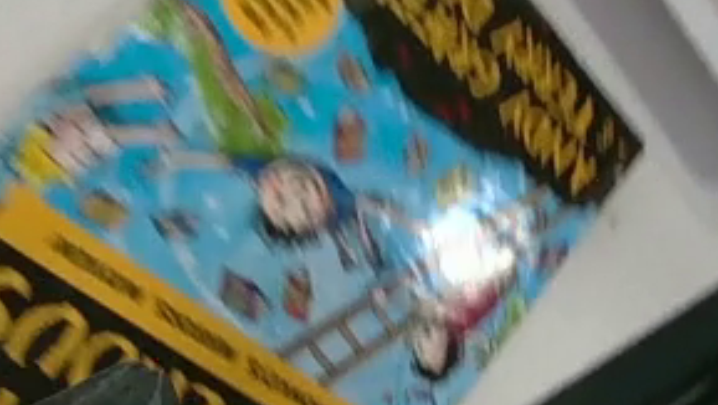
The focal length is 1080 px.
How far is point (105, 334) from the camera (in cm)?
24.1
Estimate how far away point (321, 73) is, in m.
0.274
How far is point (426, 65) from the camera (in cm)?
29.1
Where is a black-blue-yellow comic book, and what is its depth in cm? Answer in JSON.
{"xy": [279, 202], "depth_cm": 26.7}
